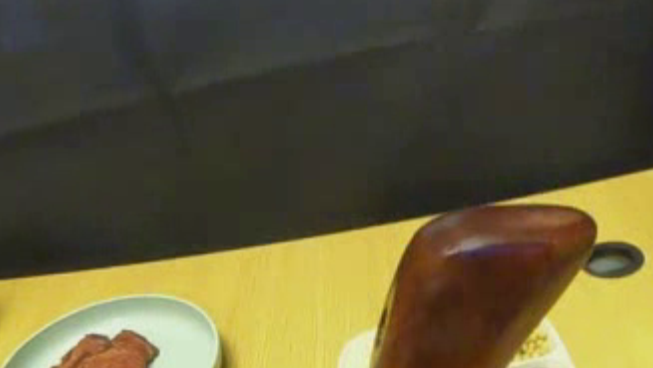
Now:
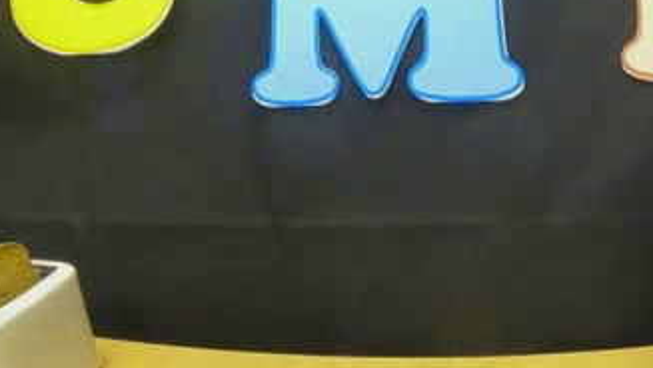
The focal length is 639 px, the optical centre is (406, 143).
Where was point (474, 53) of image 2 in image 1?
out of view
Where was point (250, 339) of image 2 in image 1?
[164, 245]
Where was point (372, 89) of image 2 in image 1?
out of view
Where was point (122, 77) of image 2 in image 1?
out of view
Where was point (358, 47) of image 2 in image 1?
out of view
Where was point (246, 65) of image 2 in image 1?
out of view
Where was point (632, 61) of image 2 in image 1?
out of view
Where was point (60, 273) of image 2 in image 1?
out of view
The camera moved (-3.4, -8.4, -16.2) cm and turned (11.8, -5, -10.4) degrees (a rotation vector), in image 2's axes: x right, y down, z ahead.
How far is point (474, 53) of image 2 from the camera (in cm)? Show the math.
Match in image 1: out of view, so can't triangulate
Depth by eye ≈ 80.7 cm
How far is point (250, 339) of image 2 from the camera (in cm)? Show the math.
Match in image 1: (164, 245)
Lens distortion: too large to triangulate
Depth by eye ≈ 84.8 cm
